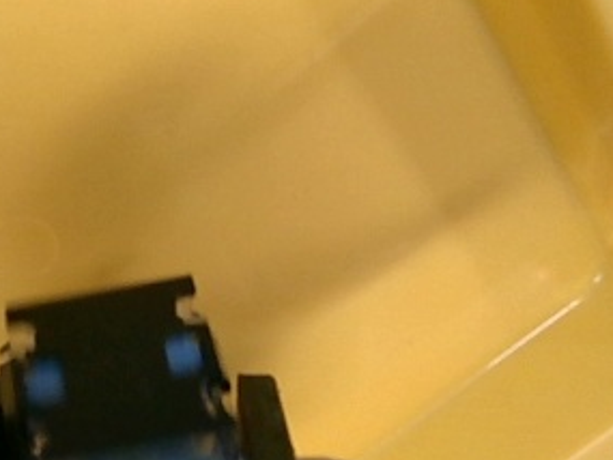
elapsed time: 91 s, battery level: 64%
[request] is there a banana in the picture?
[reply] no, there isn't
[request] dist the point at (112, 439) to point (358, 147) in millimeters? A rough figure will do. Format: JSON
[reply] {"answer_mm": 90}
[request] Which lies at a shorter distance from the camera: point (123, 203) or the point at (112, 439)? Format: JSON
[reply] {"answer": "point at (112, 439)"}
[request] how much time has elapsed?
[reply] 91 seconds have elapsed.
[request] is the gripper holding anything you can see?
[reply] nothing that can be seen
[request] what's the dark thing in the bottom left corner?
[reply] a black gripper-like part with blue squares
[request] Please report the distance between the lens and point (358, 147). (Unit: millimeters) A rough figure will do. Format: JSON
[reply] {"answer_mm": 194}
